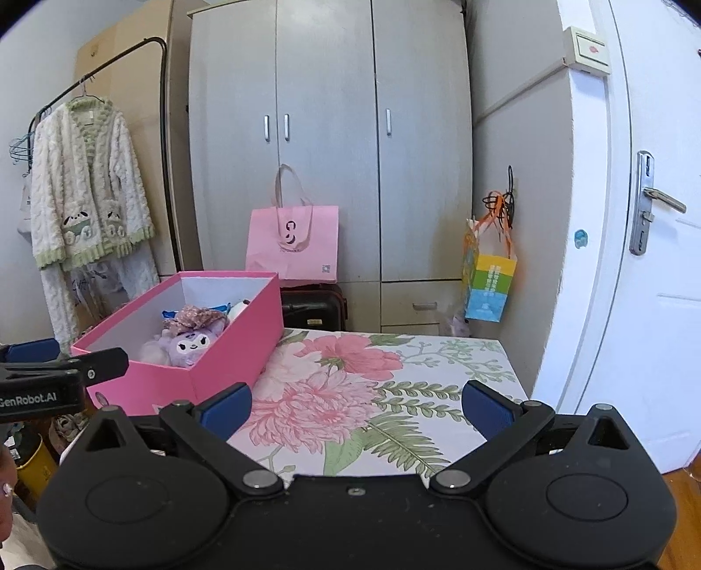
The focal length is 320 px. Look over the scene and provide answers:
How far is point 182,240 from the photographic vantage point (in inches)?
49.63

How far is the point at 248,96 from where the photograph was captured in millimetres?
941

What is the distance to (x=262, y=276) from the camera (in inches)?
20.50

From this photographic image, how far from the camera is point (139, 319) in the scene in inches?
16.79

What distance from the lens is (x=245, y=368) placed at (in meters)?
0.392

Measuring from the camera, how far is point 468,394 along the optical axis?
123mm

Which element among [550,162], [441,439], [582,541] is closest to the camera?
[582,541]

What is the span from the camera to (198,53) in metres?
0.843

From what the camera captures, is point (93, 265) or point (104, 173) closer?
point (104, 173)

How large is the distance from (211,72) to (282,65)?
27.9 centimetres

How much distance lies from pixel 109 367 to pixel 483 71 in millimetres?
1288

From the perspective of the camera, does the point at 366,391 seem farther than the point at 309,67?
No

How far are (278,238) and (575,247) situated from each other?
876 millimetres

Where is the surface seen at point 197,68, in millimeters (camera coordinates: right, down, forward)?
(-596, -916, 871)

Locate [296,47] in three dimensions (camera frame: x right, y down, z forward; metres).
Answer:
(-0.207, -0.937, 0.870)

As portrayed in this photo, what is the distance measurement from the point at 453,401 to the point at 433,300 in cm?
92.4

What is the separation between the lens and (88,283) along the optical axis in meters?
1.302

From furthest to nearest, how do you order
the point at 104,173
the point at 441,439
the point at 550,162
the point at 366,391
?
the point at 104,173, the point at 550,162, the point at 366,391, the point at 441,439

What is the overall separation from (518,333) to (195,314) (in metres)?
0.728

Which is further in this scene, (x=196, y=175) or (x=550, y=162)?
(x=196, y=175)

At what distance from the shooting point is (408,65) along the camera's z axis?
0.906 m

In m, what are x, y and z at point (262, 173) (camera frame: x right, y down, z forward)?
(-0.329, -0.490, 1.062)

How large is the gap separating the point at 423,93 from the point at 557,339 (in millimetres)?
920
